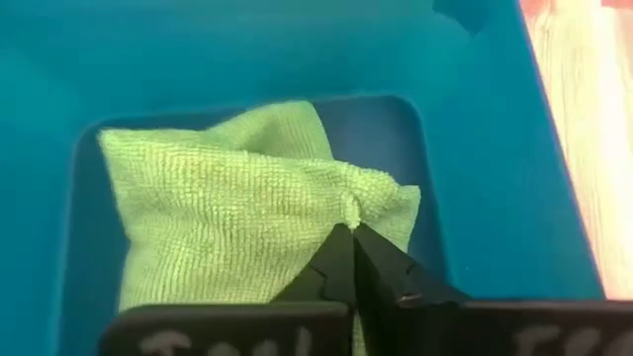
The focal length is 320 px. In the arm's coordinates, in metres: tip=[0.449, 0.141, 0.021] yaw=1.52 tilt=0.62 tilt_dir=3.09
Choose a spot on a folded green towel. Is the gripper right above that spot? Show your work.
Folded green towel: pixel (238, 207)
Going straight down, the gripper lands at: (348, 234)
Offset right in the picture ≈ -0.037 m
Offset up in the picture ≈ 0.009 m
Picture right, in the arm's axes = (cos(yaw), sin(yaw)) = (cos(1.52), sin(1.52)) = (0.051, 0.999)
Picture up, in the arm's axes = (-sin(yaw), cos(yaw)) = (-0.999, 0.051)
Move = offset right × picture right + offset up × picture up = -0.037 × (0.051, 0.999) + 0.009 × (-0.999, 0.051) = (-0.011, -0.037) m
Goal = tip + move = (0.449, 0.141) + (-0.011, -0.037) = (0.438, 0.104) m
Distance to move = √((-0.011)² + (-0.037)²) = 0.039 m
Lined up (within 0.02 m)? 0.039 ≥ 0.02, so no
